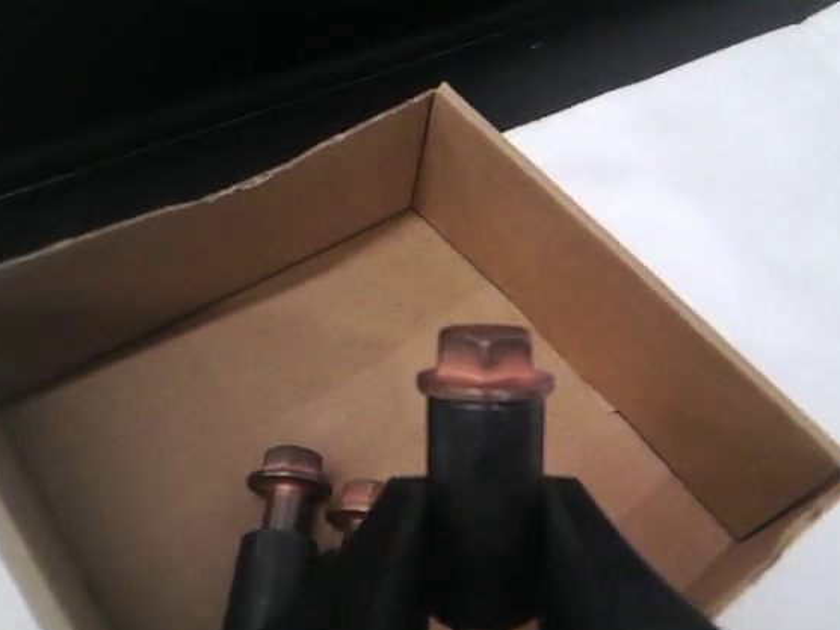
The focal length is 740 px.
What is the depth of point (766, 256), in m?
0.269
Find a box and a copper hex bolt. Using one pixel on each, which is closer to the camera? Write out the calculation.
Box: at (177, 340), depth: about 20.5 cm
Copper hex bolt: at (358, 494), depth: about 17.9 cm
Comparison: 17.9 < 20.5
Closer: copper hex bolt
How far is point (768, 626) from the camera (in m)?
0.196
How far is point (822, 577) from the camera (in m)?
0.206
